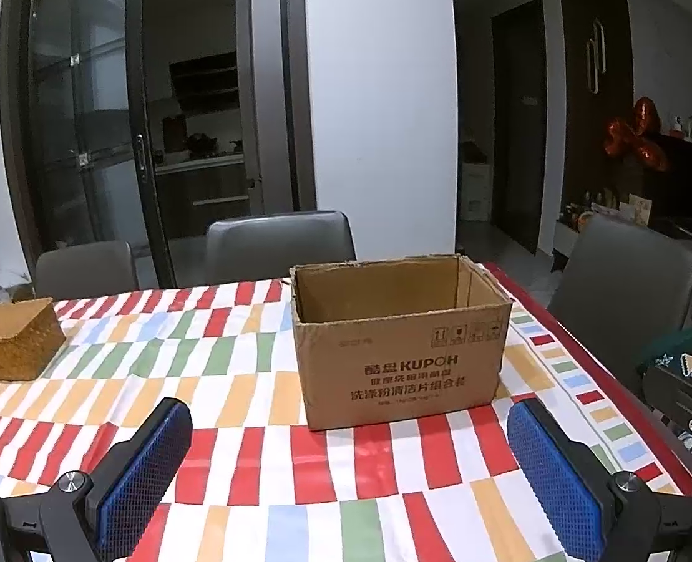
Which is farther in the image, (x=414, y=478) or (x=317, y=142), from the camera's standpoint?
(x=317, y=142)

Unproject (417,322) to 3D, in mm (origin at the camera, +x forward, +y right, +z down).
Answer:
(373, 71, 41)

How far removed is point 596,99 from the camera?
80.17 inches

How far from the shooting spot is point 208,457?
0.390 meters

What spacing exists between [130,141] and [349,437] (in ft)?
5.410

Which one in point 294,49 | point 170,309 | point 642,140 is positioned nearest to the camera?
point 170,309

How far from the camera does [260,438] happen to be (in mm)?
418

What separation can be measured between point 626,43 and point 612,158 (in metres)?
0.939

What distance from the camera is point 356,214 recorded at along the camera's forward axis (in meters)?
1.578

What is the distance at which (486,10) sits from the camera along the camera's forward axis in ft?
9.489

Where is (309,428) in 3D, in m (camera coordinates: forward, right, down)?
(0.425, -0.043, 0.172)

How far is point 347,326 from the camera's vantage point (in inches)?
14.42

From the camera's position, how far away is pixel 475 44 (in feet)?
10.497

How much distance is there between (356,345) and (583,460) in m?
0.307

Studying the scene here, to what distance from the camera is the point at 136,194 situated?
157.4 cm

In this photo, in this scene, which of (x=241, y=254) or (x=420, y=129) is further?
(x=420, y=129)

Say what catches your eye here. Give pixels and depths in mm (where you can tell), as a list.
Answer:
- woven basket box (11,339)
- open brown cardboard box (398,348): 385 mm
- colourful checked tablecloth (292,492): 348 mm

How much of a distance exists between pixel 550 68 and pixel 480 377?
9.089 feet
